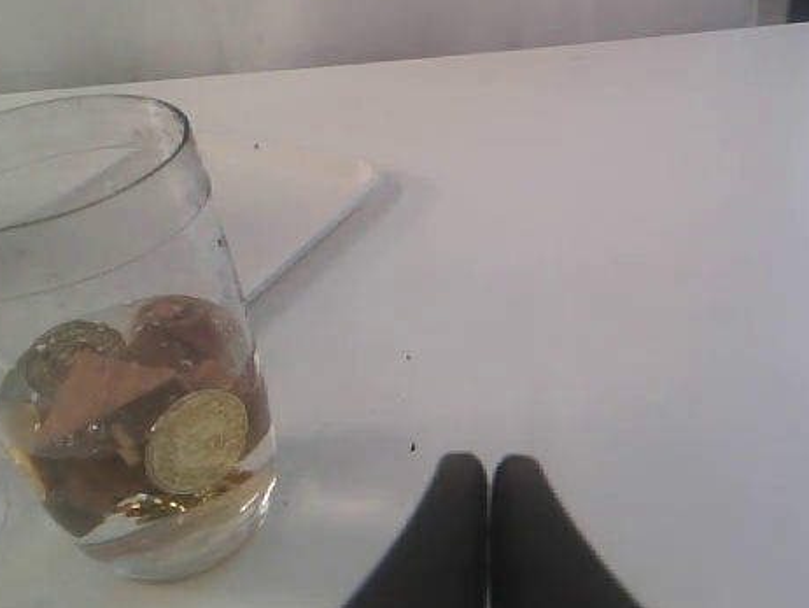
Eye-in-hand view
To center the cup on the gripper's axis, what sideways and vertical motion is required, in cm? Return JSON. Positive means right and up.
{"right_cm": -10.1, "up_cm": 0.2}
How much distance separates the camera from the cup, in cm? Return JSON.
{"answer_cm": 22.2}
